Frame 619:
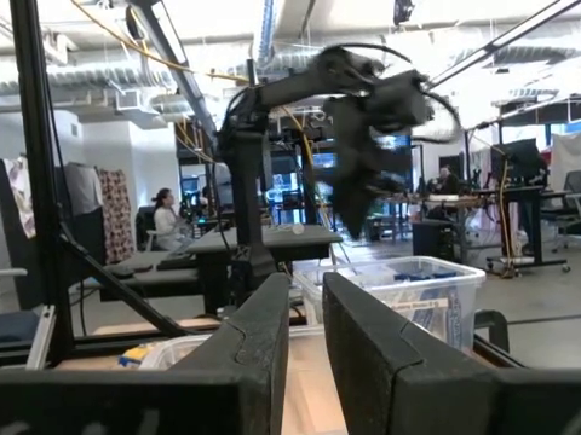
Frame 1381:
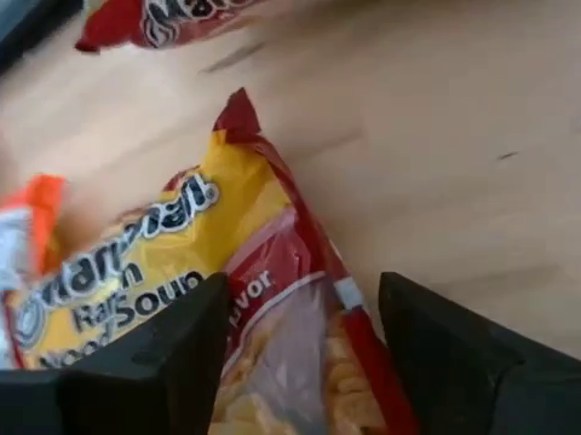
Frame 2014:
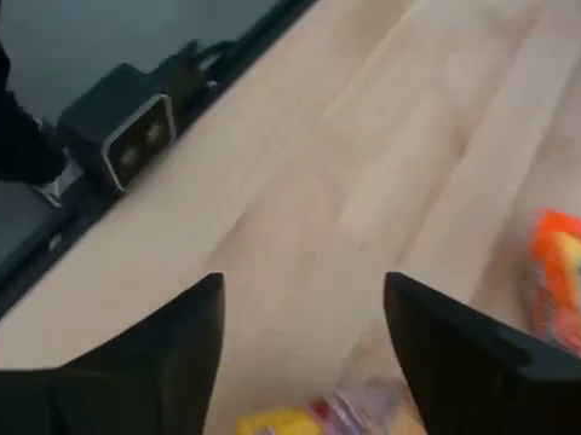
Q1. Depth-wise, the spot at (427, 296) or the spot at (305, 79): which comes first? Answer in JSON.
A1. {"result": "spot at (427, 296)"}

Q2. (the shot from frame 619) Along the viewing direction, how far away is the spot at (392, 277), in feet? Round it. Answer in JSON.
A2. {"result_ft": 2}

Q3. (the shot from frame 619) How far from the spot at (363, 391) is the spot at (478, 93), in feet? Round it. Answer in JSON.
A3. {"result_ft": 20}

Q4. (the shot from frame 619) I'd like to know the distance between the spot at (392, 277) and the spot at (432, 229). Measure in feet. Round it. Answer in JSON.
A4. {"result_ft": 14}

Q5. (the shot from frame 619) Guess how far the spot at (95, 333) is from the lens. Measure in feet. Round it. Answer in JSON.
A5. {"result_ft": 3}

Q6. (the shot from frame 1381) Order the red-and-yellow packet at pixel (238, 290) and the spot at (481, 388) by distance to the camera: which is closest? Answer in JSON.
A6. {"result": "spot at (481, 388)"}

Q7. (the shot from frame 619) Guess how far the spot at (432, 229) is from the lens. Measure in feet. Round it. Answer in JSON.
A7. {"result_ft": 16}

